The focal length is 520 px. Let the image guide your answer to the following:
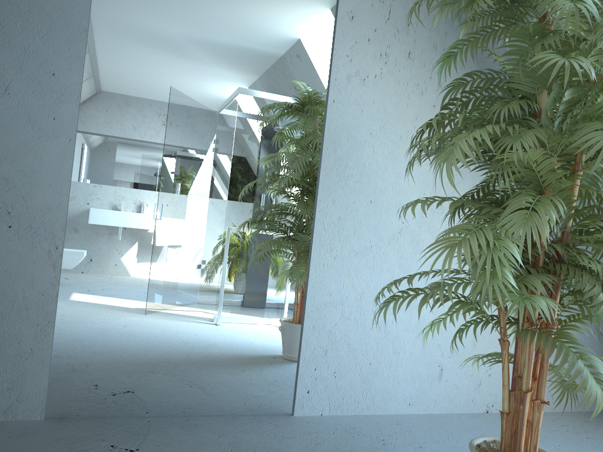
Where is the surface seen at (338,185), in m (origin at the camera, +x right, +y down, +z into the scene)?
(0.18, -0.20, 2.57)

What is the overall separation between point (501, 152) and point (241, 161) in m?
1.22

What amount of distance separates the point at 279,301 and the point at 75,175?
1.06 m

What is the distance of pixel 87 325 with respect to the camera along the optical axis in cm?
222

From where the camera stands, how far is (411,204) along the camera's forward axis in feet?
5.28

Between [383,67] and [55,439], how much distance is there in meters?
2.20

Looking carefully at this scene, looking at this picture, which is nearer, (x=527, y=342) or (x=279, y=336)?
(x=527, y=342)

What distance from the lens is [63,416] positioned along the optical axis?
2.20 m

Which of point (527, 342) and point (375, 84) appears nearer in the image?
point (527, 342)

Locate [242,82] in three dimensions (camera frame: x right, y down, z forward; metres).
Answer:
(-0.27, -0.66, 2.41)

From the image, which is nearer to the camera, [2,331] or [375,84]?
[2,331]

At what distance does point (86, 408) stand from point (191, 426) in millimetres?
451

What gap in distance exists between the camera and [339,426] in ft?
8.02

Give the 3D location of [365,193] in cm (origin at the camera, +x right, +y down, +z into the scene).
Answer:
(32, -16, 262)

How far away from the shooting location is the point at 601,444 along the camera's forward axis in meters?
2.59

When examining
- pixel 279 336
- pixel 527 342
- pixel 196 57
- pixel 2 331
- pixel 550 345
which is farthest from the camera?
pixel 279 336

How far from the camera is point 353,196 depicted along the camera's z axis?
2.60 metres

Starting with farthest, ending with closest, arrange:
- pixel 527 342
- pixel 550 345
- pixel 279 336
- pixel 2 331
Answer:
pixel 279 336, pixel 2 331, pixel 527 342, pixel 550 345

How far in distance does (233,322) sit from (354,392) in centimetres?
73

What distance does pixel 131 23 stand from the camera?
225cm

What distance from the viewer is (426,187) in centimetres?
273

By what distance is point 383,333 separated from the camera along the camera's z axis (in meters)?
2.67

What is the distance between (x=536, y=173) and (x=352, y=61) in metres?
1.31
